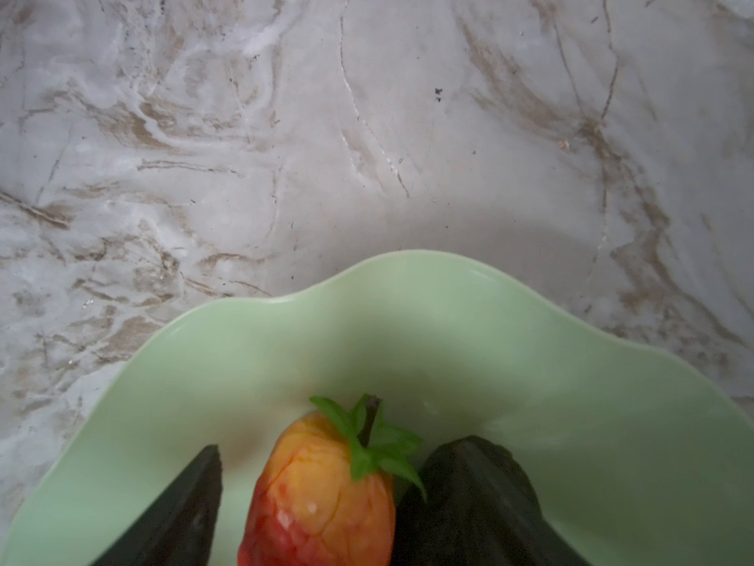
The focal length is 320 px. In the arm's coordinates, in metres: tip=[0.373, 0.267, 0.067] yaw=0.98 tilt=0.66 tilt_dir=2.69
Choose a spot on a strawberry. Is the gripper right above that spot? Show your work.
Strawberry: at (319, 500)
Spot straight below the gripper: (336, 460)
Offset right in the picture ≈ -0.004 m
Offset up in the picture ≈ -0.007 m
Picture right, in the arm's axes = (cos(yaw), sin(yaw)) = (cos(0.98), sin(0.98)) = (0.557, 0.830)
Picture up, in the arm's axes = (-sin(yaw), cos(yaw)) = (-0.830, 0.557)
Move = offset right × picture right + offset up × picture up = -0.004 × (0.557, 0.830) + (-0.007) × (-0.830, 0.557) = (0.004, -0.007) m
Goal = tip + move = (0.373, 0.267) + (0.004, -0.007) = (0.377, 0.260) m
Length of the move = √(0.004² + (-0.007)²) = 0.008 m
Lined up (within 0.02 m)? 0.008 < 0.02, so yes
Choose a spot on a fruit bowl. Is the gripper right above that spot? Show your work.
Fruit bowl: at (432, 303)
Spot straight below the gripper: (336, 460)
Offset right in the picture ≈ 0.029 m
Offset up in the picture ≈ 0.043 m
Picture right, in the arm's axes = (cos(yaw), sin(yaw)) = (cos(0.98), sin(0.98)) = (0.557, 0.830)
Picture up, in the arm's axes = (-sin(yaw), cos(yaw)) = (-0.830, 0.557)
Move = offset right × picture right + offset up × picture up = 0.029 × (0.557, 0.830) + 0.043 × (-0.830, 0.557) = (-0.020, 0.048) m
Goal = tip + move = (0.373, 0.267) + (-0.020, 0.048) = (0.353, 0.315) m
Length of the move = √((-0.020)² + 0.048²) = 0.052 m
Lined up (within 0.02 m)? 0.052 ≥ 0.02, so no
